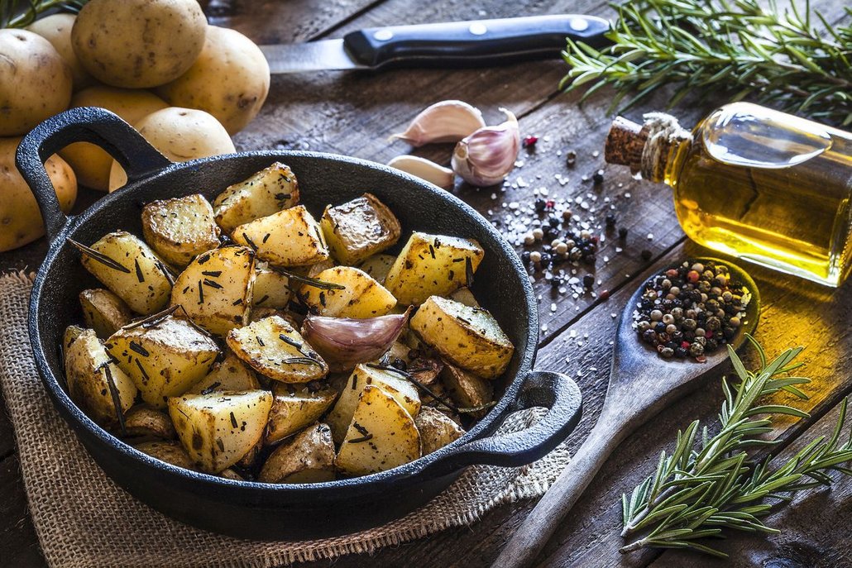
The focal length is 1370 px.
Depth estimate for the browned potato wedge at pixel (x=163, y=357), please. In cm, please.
46.3 cm.
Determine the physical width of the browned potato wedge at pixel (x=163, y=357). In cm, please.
3.6 cm.
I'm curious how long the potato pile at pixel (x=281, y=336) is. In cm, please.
15.7 cm.
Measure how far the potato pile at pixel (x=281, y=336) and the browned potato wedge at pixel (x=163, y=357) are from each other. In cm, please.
4.1 cm.
